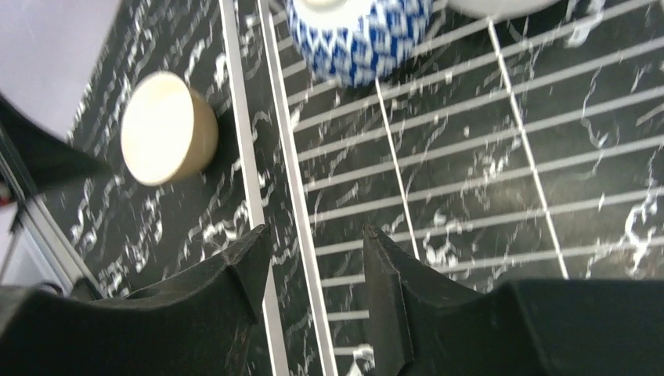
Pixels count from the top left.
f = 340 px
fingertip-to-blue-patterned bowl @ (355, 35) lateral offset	right: 25 millimeters
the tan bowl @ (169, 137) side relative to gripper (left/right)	left
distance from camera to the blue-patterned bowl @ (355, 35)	226 millimeters
